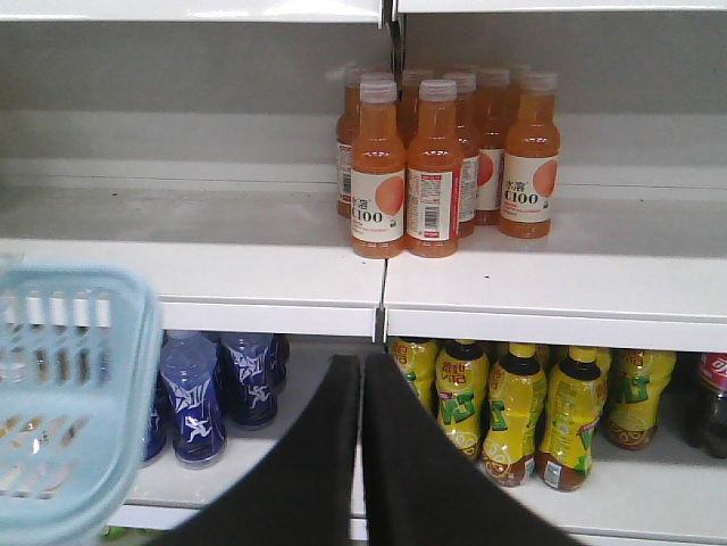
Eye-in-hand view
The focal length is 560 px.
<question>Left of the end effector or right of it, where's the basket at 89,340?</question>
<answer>Left</answer>
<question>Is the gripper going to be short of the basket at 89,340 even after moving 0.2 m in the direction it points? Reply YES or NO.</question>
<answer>YES</answer>
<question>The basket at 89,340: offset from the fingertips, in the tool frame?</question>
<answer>Left by 0.198 m, down by 0.138 m, forward by 0.267 m</answer>
